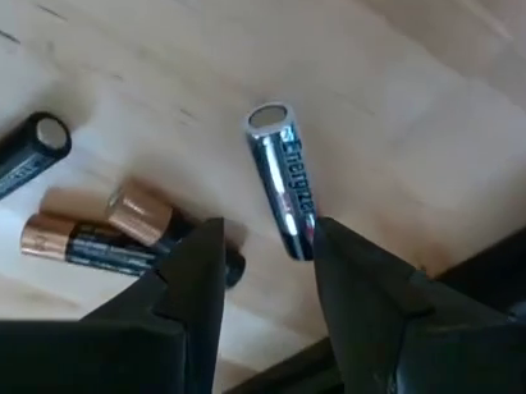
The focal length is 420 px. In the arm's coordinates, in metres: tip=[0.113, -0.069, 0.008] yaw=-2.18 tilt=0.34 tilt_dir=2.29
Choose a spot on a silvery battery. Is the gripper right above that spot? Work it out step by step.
Silvery battery: pixel (279, 183)
Spot straight below the gripper: (266, 214)
Error right in the image: about 0.002 m
Error up in the image: about 0.013 m
Image right, in the arm's axes = (cos(yaw), sin(yaw)) = (cos(-2.18), sin(-2.18)) = (-0.572, -0.820)
Image up, in the arm's axes = (-sin(yaw), cos(yaw)) = (0.820, -0.572)
Move = error right * image right + error up * image up = 0.002 * (-0.572, -0.820) + 0.013 * (0.820, -0.572) = (0.010, -0.009) m
Goal = tip + move = (0.113, -0.069) + (0.010, -0.009) = (0.123, -0.078) m
Distance to move = sqrt(0.010^2 + (-0.009)^2) = 0.013 m
Lined up (within 0.02 m)? 0.013 < 0.02, so yes
